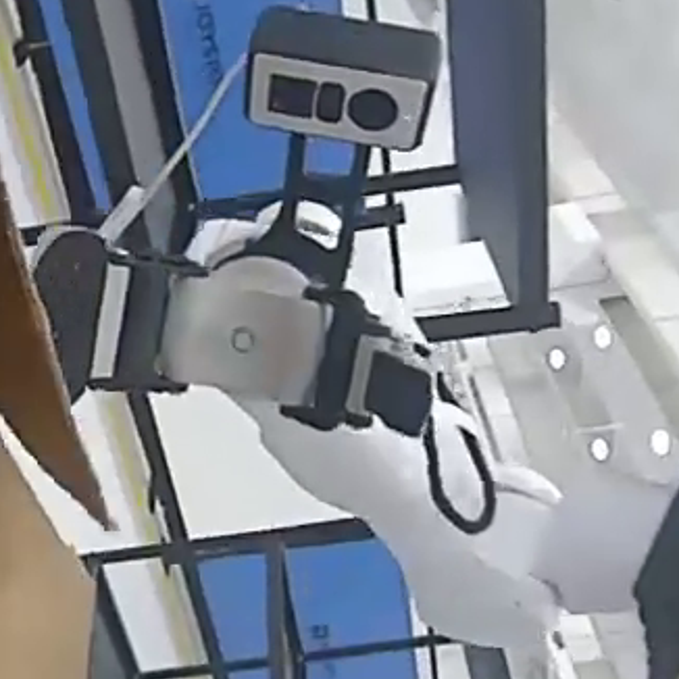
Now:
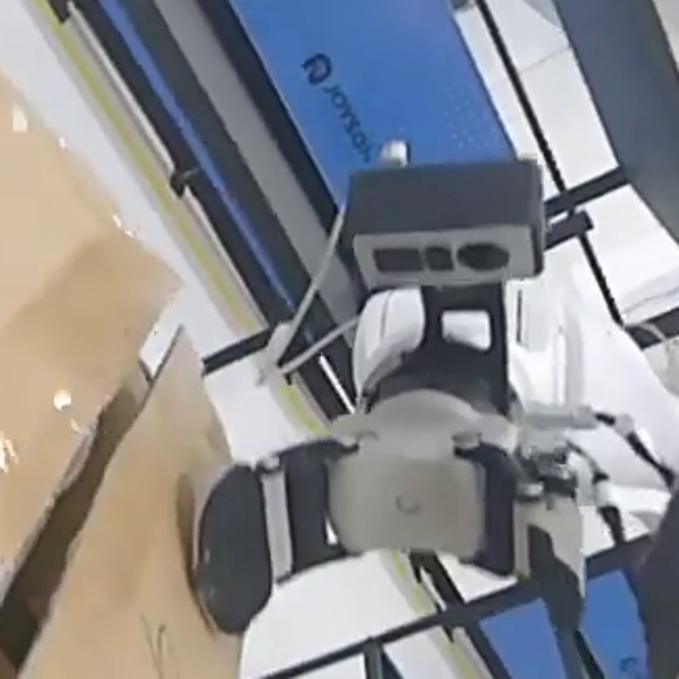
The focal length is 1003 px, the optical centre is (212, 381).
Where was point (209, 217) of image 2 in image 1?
[43, 96]
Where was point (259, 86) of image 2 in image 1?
out of view
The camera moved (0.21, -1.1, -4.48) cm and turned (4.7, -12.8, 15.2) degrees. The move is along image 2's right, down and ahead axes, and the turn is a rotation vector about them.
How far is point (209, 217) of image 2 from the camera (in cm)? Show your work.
Match in image 1: (43, 96)
Lens distortion: small
Without the rotation = (43, 96) rotated by (-4.7, 12.8, -15.2) degrees = (212, 210)
Parallax in y = 210 − 217 = -7 px, too small to triangulate
Depth ≈ 323.4 cm
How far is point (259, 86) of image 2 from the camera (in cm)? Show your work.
Match in image 1: out of view, so can't triangulate
Depth ≈ 113.6 cm
